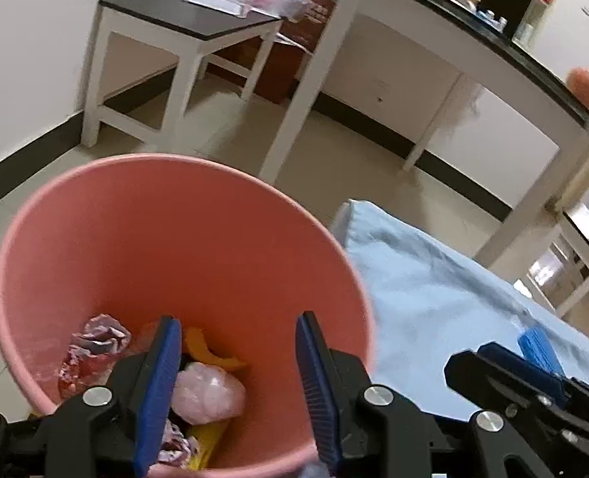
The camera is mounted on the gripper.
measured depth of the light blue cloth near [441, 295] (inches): 14
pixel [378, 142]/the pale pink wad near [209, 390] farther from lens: pixel [378, 142]
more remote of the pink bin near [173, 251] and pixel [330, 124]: pixel [330, 124]
